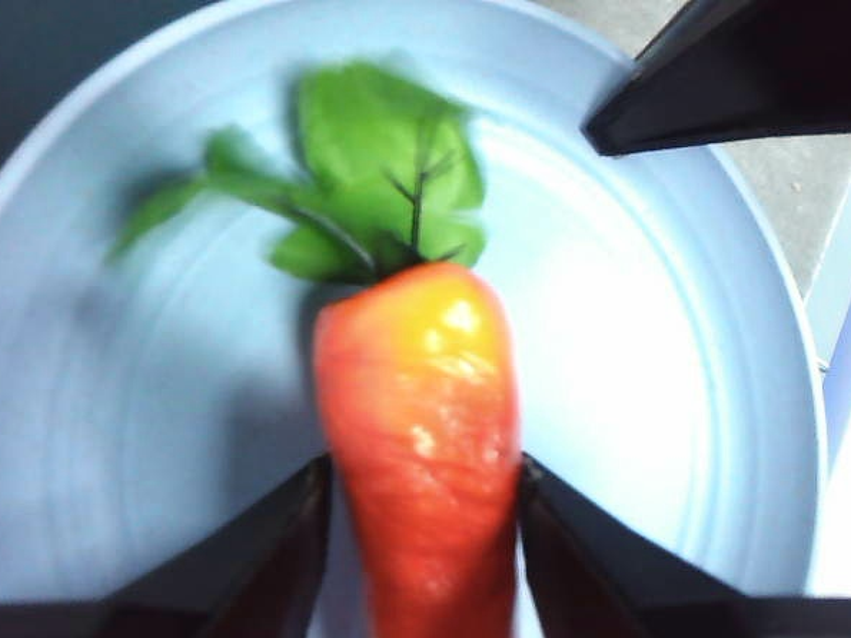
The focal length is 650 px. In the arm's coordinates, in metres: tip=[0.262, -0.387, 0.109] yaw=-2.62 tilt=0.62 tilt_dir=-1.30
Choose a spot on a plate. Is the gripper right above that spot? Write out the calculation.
Plate: pixel (135, 396)
Spot straight below the gripper: (423, 475)
Offset right in the picture ~ -0.063 m
Offset up in the picture ~ 0.019 m
Picture right, in the arm's axes = (cos(yaw), sin(yaw)) = (cos(-2.62), sin(-2.62)) = (-0.867, -0.498)
Picture up, in the arm's axes = (-sin(yaw), cos(yaw)) = (0.498, -0.867)
Move = offset right * picture right + offset up * picture up = -0.063 * (-0.867, -0.498) + 0.019 * (0.498, -0.867) = (0.064, 0.015) m
New position = tip + move = (0.262, -0.387) + (0.064, 0.015) = (0.326, -0.372) m
Length of the move = sqrt(0.064**2 + 0.015**2) = 0.066 m
Lined up (within 0.02 m)? 0.066 >= 0.02, so no
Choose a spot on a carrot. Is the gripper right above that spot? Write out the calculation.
Carrot: pixel (415, 378)
Spot straight below the gripper: (423, 475)
Offset right in the picture ~ -0.006 m
Offset up in the picture ~ 0.016 m
Picture right, in the arm's axes = (cos(yaw), sin(yaw)) = (cos(-2.62), sin(-2.62)) = (-0.867, -0.498)
Picture up, in the arm's axes = (-sin(yaw), cos(yaw)) = (0.498, -0.867)
Move = offset right * picture right + offset up * picture up = -0.006 * (-0.867, -0.498) + 0.016 * (0.498, -0.867) = (0.013, -0.011) m
New position = tip + move = (0.262, -0.387) + (0.013, -0.011) = (0.275, -0.398) m
Length of the move = sqrt(0.013**2 + (-0.011)**2) = 0.017 m
Lined up (within 0.02 m)? 0.017 < 0.02, so yes
